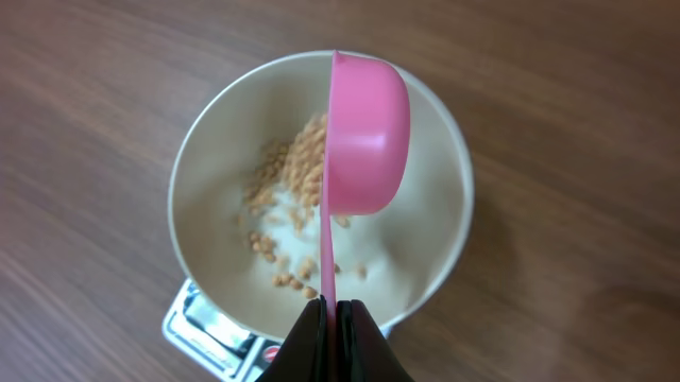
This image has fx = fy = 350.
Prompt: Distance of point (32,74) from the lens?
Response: About 375 mm.

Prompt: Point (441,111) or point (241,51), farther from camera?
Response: Point (241,51).

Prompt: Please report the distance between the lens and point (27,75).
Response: About 375 mm.

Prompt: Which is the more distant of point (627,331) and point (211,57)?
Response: Point (211,57).

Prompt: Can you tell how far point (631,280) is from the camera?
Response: About 248 mm.

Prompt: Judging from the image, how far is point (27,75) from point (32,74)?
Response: About 6 mm.

